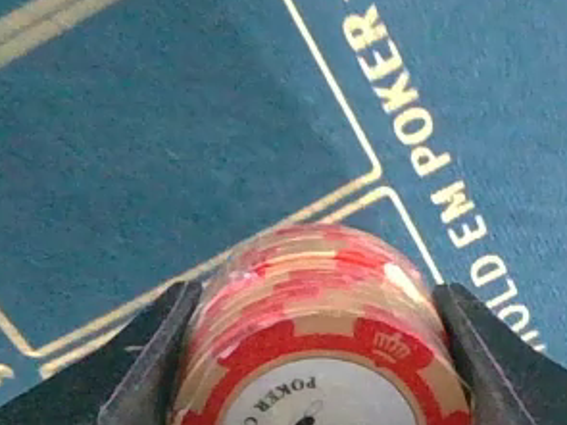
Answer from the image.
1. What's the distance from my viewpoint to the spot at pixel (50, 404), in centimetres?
approximately 9 centimetres
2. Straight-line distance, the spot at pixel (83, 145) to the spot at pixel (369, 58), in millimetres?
approximately 60 millimetres
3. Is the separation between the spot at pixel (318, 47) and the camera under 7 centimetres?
no
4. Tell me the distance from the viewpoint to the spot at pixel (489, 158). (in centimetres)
approximately 17 centimetres
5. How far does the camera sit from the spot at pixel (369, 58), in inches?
approximately 6 inches
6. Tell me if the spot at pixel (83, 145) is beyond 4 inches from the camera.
yes
